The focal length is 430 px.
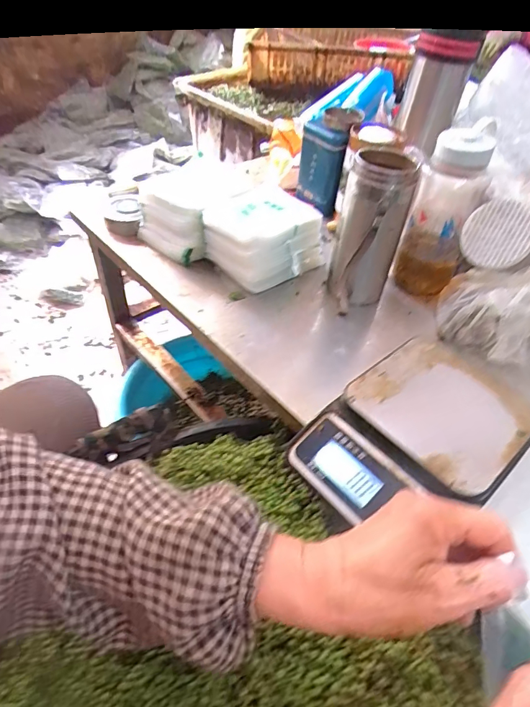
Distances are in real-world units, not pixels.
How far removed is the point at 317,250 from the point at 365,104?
1.561 feet

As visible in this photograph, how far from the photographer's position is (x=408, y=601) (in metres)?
0.21

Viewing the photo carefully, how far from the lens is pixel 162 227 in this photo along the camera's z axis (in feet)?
2.15

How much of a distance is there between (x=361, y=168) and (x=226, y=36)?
2.00m

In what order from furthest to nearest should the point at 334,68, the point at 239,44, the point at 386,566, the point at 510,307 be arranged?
the point at 239,44, the point at 334,68, the point at 510,307, the point at 386,566

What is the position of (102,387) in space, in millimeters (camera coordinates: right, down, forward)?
(-413, 88, 1100)

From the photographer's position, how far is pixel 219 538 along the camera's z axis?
226 millimetres

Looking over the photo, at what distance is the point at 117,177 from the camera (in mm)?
1572

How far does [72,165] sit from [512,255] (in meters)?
1.51

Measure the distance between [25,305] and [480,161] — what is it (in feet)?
3.76

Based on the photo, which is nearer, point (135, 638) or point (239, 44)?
point (135, 638)

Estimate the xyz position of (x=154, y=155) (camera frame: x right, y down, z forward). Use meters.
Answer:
(-0.422, -0.759, 1.653)

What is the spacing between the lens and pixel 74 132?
1645 mm

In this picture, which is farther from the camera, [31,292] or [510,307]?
[31,292]

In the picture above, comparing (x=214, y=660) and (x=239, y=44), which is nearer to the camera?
(x=214, y=660)

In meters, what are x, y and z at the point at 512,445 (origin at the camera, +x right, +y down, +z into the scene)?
(0.217, 0.081, 0.378)

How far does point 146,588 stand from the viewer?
0.22 meters

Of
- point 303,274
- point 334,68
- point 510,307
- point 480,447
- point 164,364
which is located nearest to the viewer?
point 480,447

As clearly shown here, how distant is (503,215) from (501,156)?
22.8 cm

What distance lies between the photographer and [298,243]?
606mm

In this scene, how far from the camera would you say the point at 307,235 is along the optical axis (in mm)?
612

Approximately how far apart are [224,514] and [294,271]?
0.45 meters

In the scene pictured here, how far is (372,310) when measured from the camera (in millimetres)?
612
